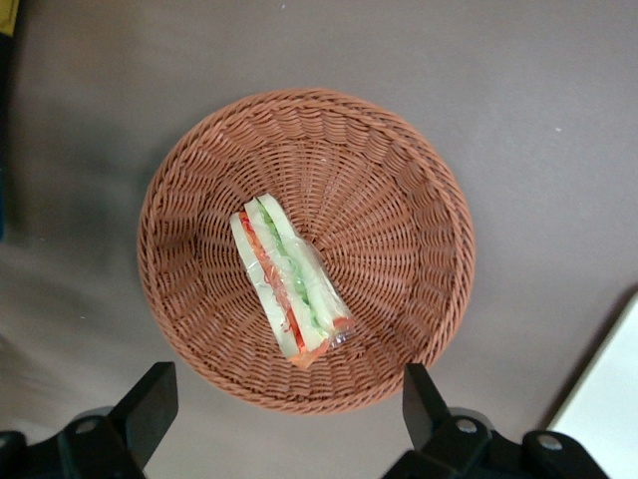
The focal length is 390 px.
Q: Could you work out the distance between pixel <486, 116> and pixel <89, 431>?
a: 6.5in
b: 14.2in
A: b
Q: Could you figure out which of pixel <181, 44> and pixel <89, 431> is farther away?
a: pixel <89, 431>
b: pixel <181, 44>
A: b
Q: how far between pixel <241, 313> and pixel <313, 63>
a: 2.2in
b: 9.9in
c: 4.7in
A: b
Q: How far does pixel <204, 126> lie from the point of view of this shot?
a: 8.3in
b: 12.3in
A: b
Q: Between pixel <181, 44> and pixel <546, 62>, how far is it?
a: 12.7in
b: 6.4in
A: a
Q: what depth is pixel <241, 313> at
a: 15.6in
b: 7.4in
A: a
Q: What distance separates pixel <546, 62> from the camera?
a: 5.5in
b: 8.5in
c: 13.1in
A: c
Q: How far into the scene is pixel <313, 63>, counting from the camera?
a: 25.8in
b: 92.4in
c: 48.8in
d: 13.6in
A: d
